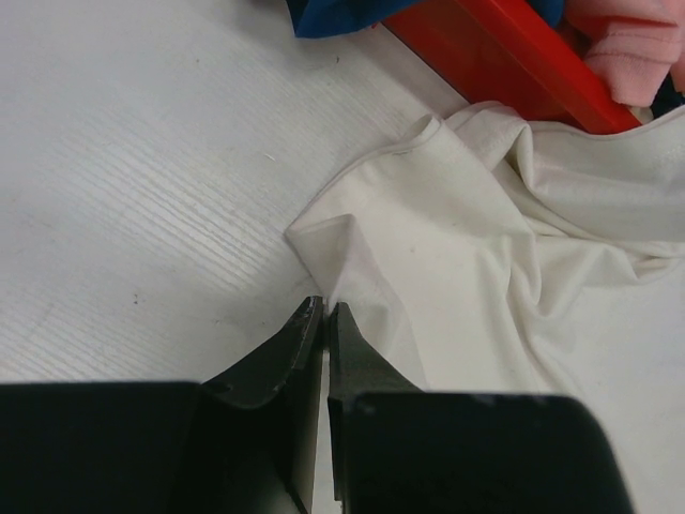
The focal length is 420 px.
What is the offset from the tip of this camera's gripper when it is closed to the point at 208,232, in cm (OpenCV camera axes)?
(-5.9, -3.1, 5.4)

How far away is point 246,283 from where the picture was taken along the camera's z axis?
0.686ft

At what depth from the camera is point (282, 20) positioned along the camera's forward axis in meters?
0.217

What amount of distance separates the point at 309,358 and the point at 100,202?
147 mm

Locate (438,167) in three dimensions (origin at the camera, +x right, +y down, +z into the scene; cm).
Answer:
(5.1, -4.9, 21.8)

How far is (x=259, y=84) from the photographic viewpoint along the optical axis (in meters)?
0.213

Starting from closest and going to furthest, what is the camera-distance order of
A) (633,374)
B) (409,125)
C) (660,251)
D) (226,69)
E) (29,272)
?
(29,272) < (226,69) < (409,125) < (660,251) < (633,374)

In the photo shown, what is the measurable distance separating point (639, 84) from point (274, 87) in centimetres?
16.8

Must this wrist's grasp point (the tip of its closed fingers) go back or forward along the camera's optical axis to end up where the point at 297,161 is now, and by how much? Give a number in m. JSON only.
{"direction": "forward", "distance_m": 0.070}

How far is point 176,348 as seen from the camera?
0.197 metres

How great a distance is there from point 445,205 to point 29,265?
20.3 cm

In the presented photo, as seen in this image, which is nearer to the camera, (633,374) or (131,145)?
(131,145)

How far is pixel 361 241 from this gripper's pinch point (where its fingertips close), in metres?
0.084

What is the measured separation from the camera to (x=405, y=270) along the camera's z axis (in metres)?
0.240

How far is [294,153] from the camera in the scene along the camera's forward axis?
0.718ft

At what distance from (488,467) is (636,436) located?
36.0cm

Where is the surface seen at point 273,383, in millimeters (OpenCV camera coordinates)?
(-12, 22, 77)

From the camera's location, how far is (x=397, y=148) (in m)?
0.217

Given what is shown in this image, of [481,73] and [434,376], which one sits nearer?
[481,73]

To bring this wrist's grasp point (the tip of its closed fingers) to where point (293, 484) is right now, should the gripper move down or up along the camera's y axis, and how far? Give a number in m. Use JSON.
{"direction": "down", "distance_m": 0.021}

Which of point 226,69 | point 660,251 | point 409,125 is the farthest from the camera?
point 660,251

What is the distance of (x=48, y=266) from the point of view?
180 mm

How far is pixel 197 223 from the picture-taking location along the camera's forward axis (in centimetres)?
20.2

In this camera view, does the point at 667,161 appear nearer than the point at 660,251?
Yes

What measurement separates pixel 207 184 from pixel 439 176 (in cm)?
11.8

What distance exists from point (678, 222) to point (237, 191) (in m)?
0.226

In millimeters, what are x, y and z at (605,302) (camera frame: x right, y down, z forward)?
(188, 29, 296)
